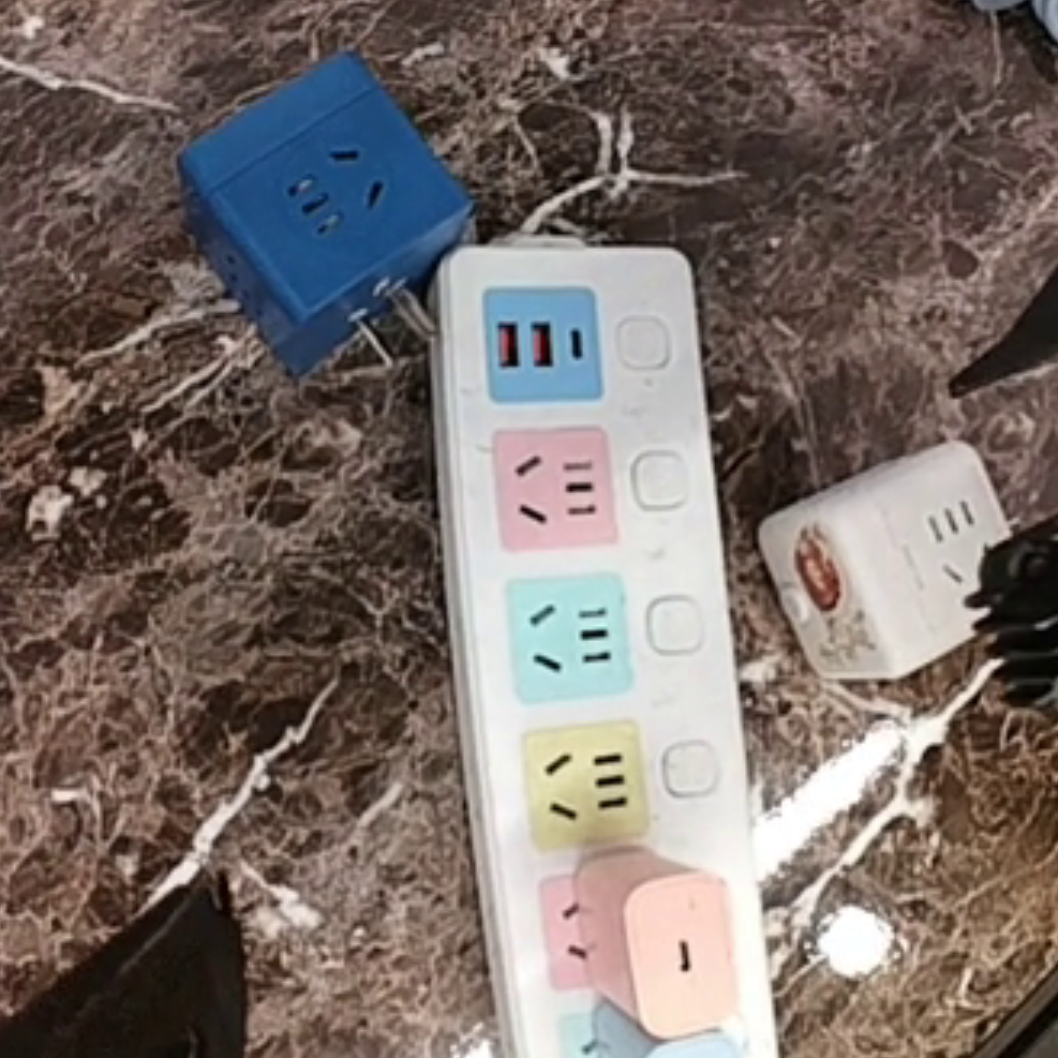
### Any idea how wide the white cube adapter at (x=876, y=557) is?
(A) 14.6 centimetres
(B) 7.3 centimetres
B

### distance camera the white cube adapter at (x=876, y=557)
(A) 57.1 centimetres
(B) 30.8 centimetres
B

